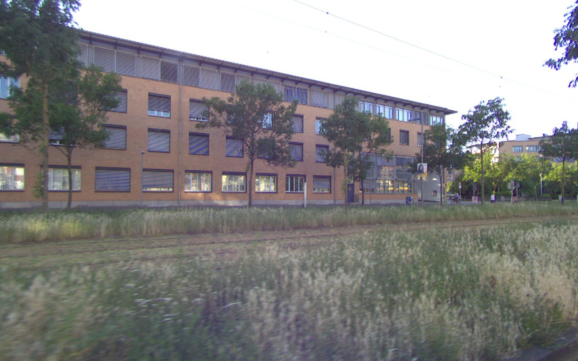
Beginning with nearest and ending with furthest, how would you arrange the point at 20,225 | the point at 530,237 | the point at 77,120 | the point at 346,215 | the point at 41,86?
the point at 530,237, the point at 20,225, the point at 41,86, the point at 346,215, the point at 77,120

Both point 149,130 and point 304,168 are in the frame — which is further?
point 304,168

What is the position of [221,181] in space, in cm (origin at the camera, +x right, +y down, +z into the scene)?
(-694, 15, 3402)

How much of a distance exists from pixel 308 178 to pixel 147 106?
61.4 feet

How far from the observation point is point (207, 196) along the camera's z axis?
32.9 metres

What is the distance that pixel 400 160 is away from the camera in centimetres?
4837

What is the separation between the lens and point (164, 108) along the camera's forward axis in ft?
102

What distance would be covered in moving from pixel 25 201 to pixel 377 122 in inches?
1221

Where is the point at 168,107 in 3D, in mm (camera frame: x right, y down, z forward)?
(-11218, -6529, 31110)

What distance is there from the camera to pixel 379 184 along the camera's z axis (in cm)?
4626

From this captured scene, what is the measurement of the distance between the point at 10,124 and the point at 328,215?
18347 millimetres

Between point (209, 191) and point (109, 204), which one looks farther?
point (209, 191)

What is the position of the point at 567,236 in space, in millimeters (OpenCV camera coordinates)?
(5357, 1042, 6708)

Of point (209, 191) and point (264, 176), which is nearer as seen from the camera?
point (209, 191)

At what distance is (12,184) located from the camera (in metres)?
25.1

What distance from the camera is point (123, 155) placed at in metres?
28.9

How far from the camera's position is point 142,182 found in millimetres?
29928

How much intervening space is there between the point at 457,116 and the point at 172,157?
944 inches

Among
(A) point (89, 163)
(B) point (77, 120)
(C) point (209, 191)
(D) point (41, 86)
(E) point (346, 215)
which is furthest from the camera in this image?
(C) point (209, 191)

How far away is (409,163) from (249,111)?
2325 centimetres

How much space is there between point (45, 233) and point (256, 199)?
26979 millimetres

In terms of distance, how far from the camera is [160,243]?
8.80m

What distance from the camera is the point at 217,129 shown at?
3364cm
